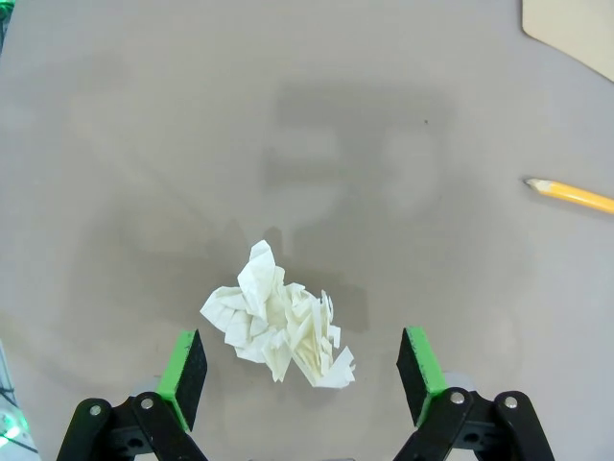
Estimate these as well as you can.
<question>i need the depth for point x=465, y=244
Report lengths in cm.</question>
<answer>Roughly 15.4 cm.</answer>
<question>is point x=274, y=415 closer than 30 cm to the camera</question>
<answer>yep</answer>
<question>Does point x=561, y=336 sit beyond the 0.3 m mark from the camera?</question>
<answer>nope</answer>
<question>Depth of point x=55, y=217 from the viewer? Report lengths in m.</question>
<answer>Point x=55, y=217 sits about 0.166 m away.</answer>
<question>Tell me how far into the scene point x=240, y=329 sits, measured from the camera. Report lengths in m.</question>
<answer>Roughly 0.147 m.</answer>
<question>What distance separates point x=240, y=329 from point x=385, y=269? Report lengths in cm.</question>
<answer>roughly 7.1 cm</answer>
